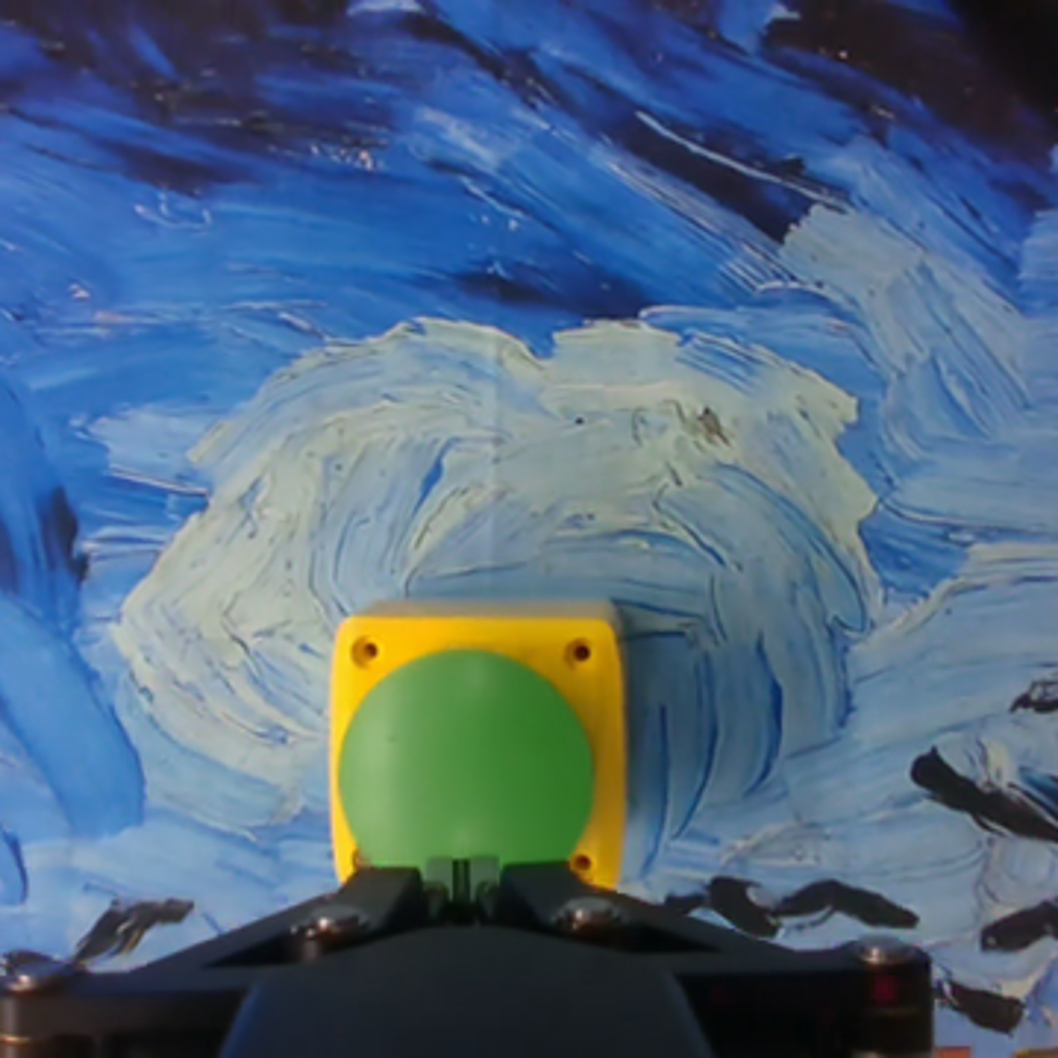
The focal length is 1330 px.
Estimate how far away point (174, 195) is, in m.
0.39
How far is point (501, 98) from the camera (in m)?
0.38
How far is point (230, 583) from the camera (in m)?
0.39
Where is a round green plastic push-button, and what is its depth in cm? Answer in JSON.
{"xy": [465, 759], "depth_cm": 29.8}
